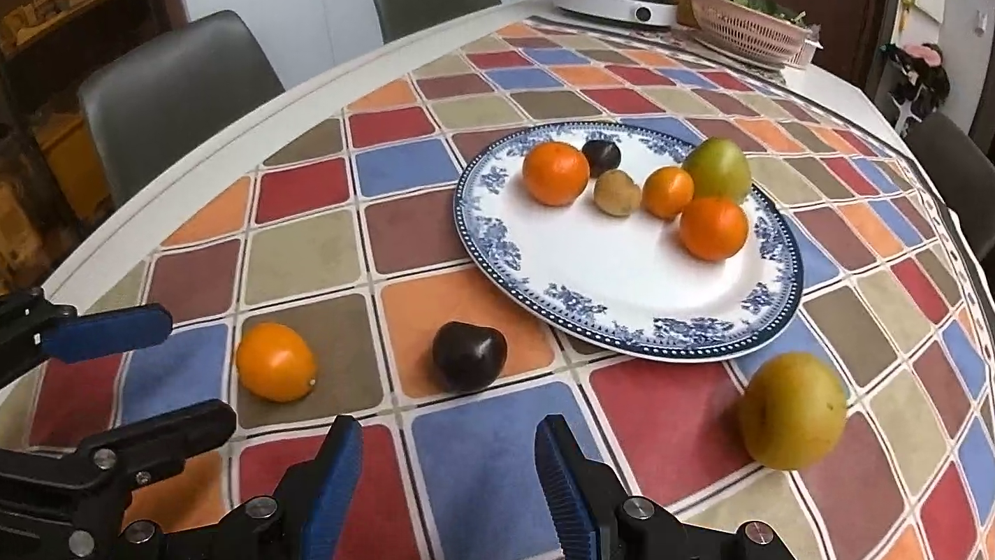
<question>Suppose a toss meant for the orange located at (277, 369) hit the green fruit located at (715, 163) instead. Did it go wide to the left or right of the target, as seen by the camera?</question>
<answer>right</answer>
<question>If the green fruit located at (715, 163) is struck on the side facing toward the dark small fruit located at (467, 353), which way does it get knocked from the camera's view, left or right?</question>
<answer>right</answer>
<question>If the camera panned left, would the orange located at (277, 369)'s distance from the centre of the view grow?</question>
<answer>no</answer>
